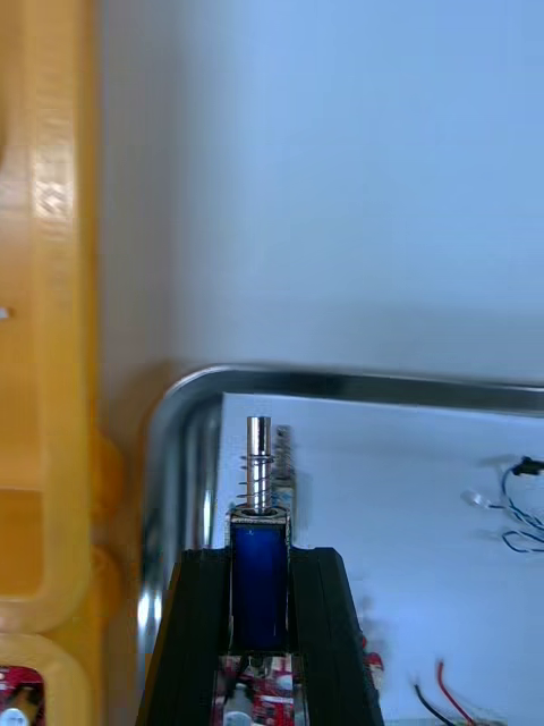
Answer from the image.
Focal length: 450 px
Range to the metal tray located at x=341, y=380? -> The depth is 18.1cm.
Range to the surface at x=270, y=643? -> The depth is 9.5cm.
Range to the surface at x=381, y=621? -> The depth is 23.5cm.
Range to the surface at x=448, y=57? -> The depth is 18.7cm.
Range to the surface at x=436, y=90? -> The depth is 18.9cm.
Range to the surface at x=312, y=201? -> The depth is 19.7cm.
